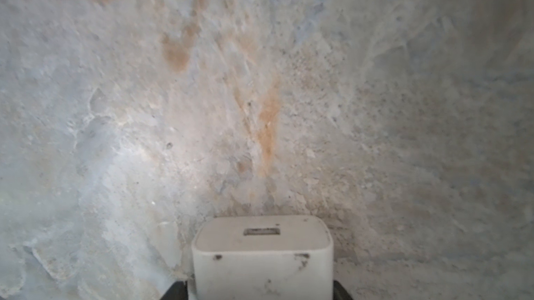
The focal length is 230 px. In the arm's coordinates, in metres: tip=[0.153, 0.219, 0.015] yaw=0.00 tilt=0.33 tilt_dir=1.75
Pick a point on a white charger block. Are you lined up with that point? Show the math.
White charger block: pixel (262, 281)
Spot straight below the gripper: (254, 293)
Gap right in the image: about 0.003 m
Gap up in the image: about 0.018 m
Image right, in the arm's axes = (cos(yaw), sin(yaw)) = (cos(0.00), sin(0.00)) = (1.000, 0.000)
Image up, in the arm's axes = (-sin(yaw), cos(yaw)) = (0.000, 1.000)
Move = gap right * image right + gap up * image up = 0.003 * (1.000, 0.000) + 0.018 * (0.000, 1.000) = (0.003, 0.018) m
Target = tip + move = (0.153, 0.219) + (0.003, 0.018) = (0.156, 0.237) m
Length of the move = sqrt(0.003^2 + 0.018^2) = 0.018 m
Lined up (within 0.02 m)? 0.018 < 0.02, so yes
